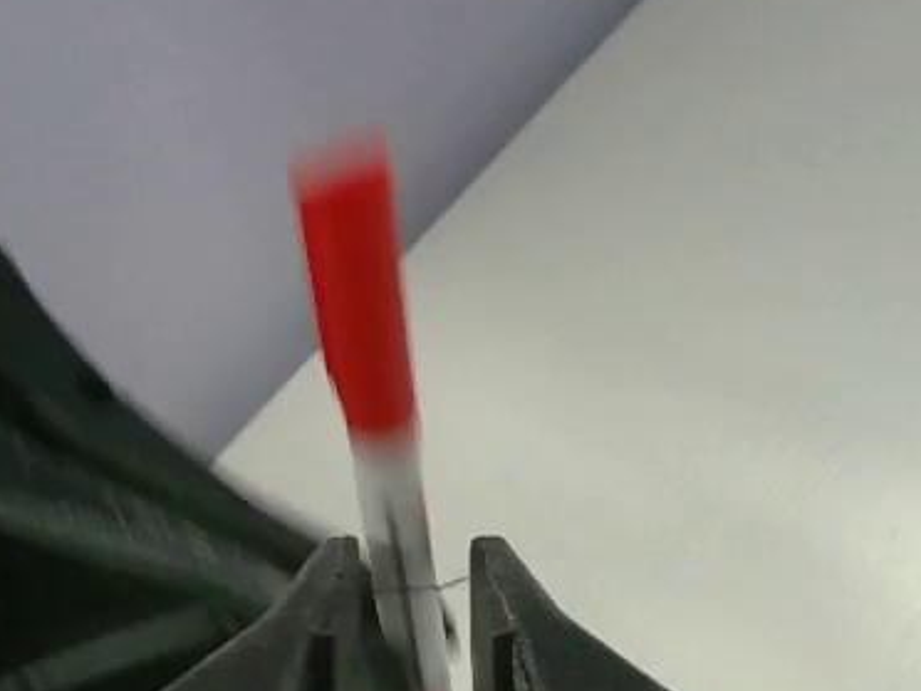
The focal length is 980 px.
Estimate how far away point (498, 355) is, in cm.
61.5
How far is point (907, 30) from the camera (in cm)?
57.0
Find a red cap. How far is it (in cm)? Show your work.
Location: (382, 404)
Edge pixels: (315, 297), (400, 282)
Size in pixels = sqrt((400 - 315)^2 + (297 - 282)^2) = 86 px
Actual size: about 1.2 cm
Distance from the camera = focal length * actual size / size in pixels = 980 * 1.2 / 86 = 13.7 cm
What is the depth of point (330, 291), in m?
0.13
